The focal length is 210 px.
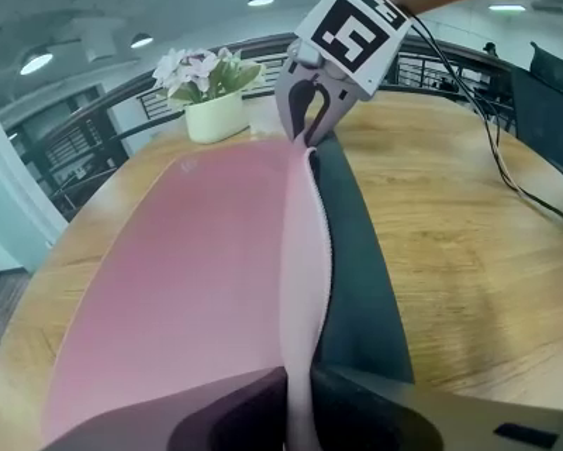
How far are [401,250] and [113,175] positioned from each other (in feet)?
1.83

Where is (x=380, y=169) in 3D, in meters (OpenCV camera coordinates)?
(0.128, -0.076, 0.264)

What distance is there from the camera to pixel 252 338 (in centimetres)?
12.0

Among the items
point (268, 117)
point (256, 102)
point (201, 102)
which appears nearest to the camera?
point (201, 102)

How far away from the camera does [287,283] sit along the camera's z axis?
0.14 metres

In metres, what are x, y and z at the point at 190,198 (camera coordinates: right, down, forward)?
(-0.113, -0.036, 0.259)

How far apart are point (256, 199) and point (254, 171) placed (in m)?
0.06

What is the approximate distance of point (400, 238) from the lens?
0.567 feet

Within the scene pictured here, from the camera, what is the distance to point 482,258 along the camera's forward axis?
5.56 inches

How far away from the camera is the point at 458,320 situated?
0.11 m

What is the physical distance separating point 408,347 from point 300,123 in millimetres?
290

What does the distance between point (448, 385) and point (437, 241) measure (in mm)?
122

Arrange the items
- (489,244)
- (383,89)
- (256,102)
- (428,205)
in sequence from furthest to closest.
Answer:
(383,89), (256,102), (428,205), (489,244)

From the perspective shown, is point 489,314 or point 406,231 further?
point 406,231

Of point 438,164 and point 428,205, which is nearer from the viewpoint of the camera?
point 428,205

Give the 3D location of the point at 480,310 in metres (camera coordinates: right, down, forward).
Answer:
(0.145, 0.056, 0.109)

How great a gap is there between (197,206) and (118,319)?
0.14 metres

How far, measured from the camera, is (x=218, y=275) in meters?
0.15

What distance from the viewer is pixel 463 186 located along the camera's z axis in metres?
0.22

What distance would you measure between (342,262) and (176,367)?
5.21 inches

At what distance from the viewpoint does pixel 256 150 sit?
32.9 cm

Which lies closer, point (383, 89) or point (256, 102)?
point (256, 102)

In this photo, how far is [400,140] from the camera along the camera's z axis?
1.099ft
